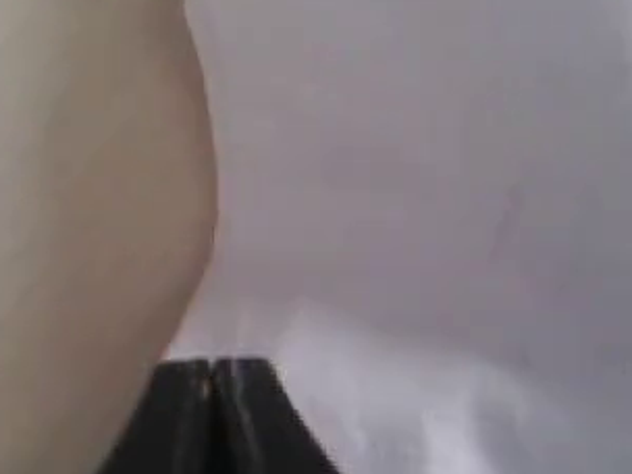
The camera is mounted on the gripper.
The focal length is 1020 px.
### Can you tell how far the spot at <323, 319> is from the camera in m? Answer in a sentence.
I'd estimate 0.17 m.

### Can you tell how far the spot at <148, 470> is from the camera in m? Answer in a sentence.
I'd estimate 0.09 m.

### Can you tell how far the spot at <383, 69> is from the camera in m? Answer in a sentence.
I'd estimate 0.17 m.

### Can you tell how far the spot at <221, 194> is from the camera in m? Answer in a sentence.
I'd estimate 0.18 m.

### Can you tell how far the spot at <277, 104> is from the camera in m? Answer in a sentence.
I'd estimate 0.18 m.

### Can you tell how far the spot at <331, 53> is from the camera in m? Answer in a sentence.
I'd estimate 0.18 m.

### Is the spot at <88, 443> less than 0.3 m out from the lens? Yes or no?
yes

